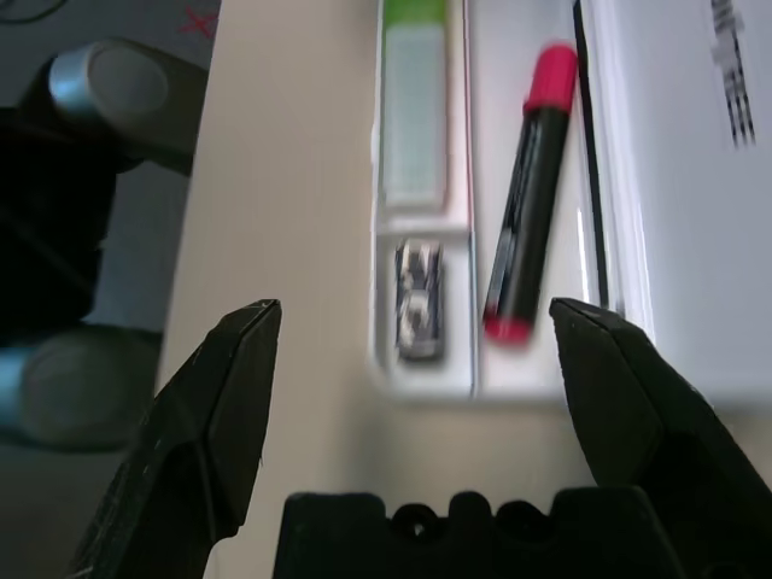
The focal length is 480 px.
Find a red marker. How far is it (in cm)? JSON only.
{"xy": [521, 252], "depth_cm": 17.0}
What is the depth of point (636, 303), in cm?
16.0
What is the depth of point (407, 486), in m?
0.169
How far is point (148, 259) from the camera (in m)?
1.067
